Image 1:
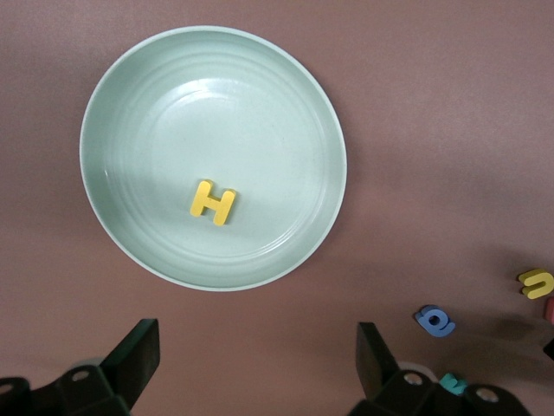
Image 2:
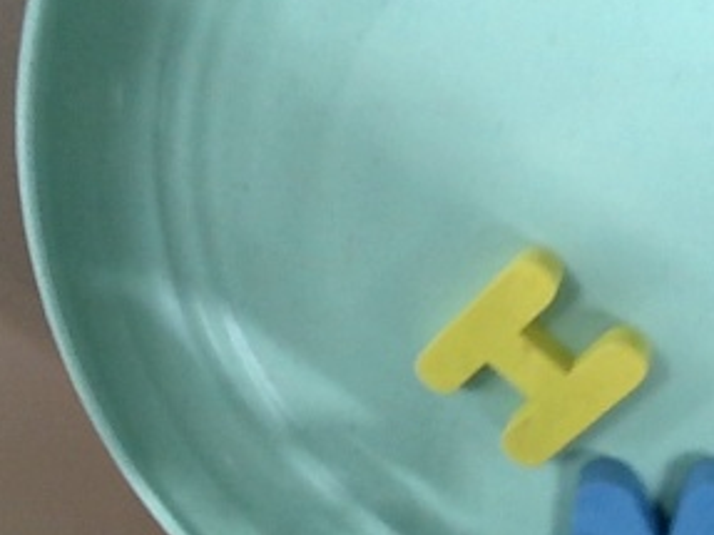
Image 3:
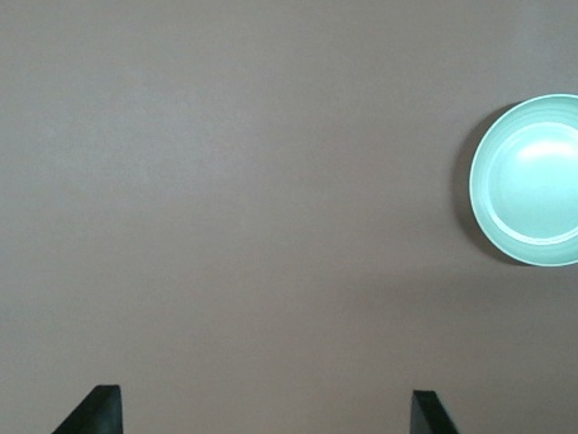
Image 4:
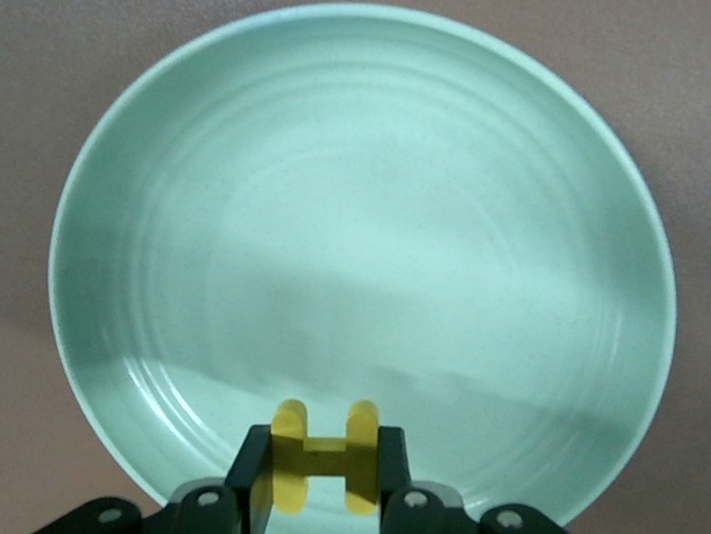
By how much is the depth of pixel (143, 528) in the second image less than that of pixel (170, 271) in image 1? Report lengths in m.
0.056 meters.
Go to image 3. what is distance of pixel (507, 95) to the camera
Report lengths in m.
0.578 meters.
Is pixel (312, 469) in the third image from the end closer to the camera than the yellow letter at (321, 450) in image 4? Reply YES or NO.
NO.
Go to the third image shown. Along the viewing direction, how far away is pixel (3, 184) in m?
0.608 meters.
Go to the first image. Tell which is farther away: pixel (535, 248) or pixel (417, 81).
Pixel (535, 248).
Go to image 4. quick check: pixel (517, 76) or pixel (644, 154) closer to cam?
Pixel (517, 76).
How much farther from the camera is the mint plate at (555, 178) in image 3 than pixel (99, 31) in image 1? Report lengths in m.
0.337 meters.
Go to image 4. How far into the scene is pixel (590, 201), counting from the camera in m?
0.163 meters.
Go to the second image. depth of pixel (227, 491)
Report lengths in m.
0.186 meters.
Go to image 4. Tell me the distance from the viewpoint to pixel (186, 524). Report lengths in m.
0.107 meters.
